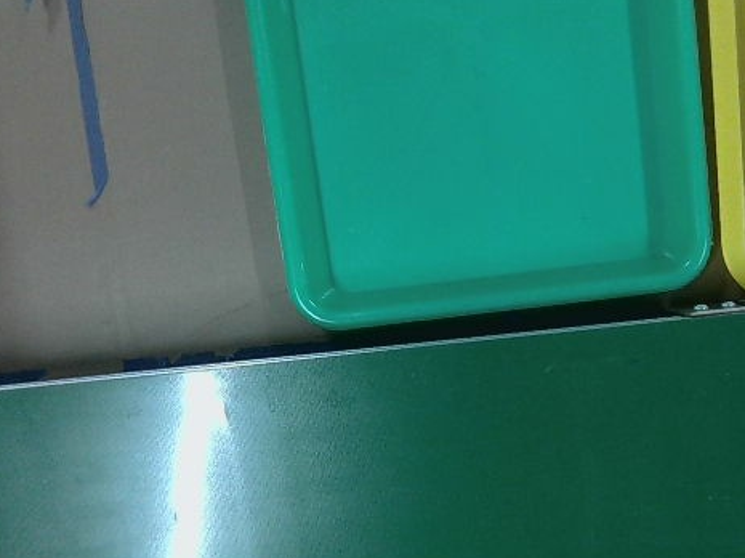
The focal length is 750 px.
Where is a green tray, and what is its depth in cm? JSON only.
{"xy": [487, 149], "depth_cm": 45.4}
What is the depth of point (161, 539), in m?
0.424
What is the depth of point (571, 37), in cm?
44.4
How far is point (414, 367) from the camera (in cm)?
40.7
